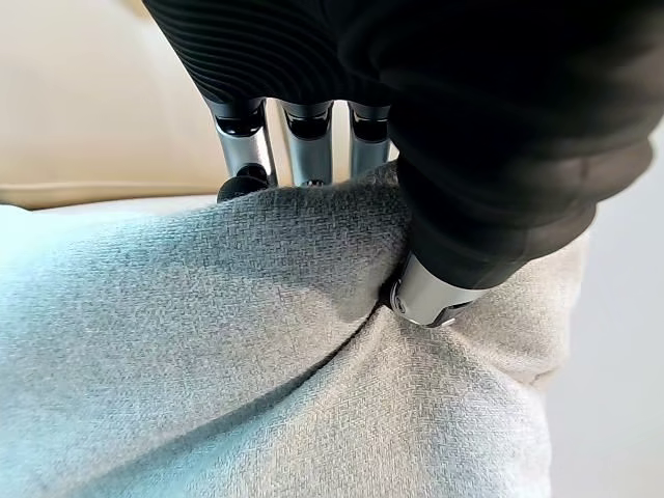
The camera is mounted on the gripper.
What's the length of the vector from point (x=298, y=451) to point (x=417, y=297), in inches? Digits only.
2.2
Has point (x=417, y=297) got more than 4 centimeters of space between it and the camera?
yes
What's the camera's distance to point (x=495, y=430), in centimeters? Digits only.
10.1
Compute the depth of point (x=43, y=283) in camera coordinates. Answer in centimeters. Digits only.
7.7
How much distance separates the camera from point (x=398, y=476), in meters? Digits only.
0.097
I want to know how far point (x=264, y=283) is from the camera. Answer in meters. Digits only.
0.073
